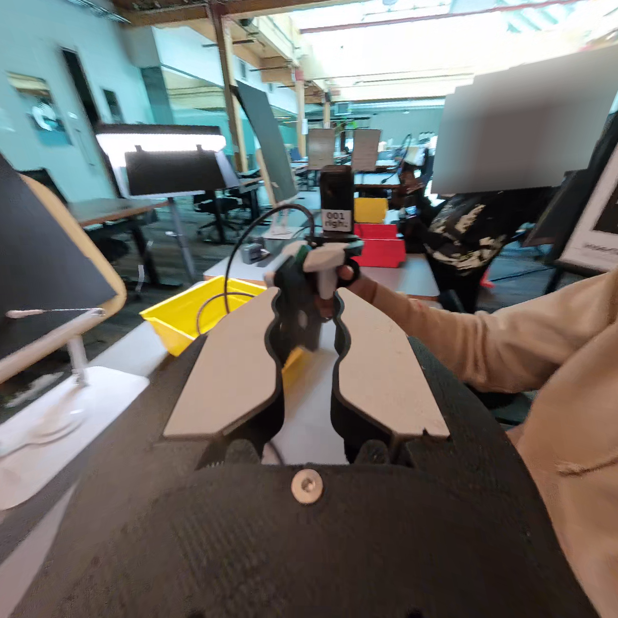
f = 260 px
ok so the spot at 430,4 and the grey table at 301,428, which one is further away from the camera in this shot The spot at 430,4
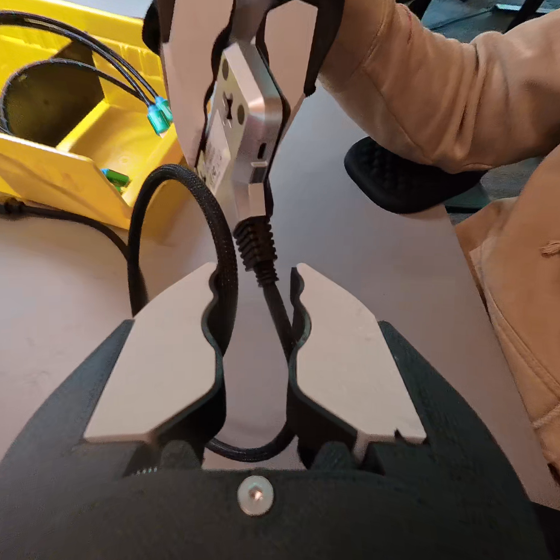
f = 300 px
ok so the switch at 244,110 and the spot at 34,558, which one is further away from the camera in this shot The switch at 244,110
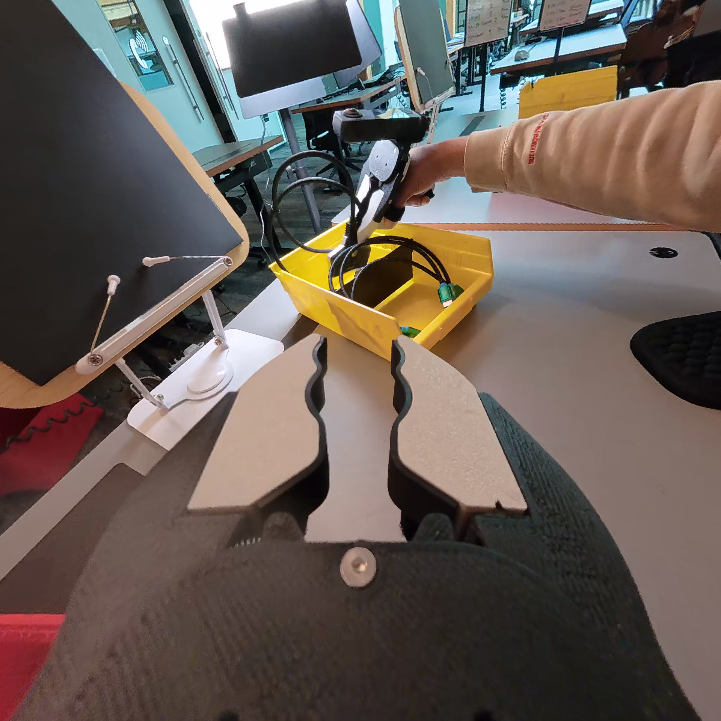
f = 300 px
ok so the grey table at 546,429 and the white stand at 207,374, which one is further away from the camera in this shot The white stand
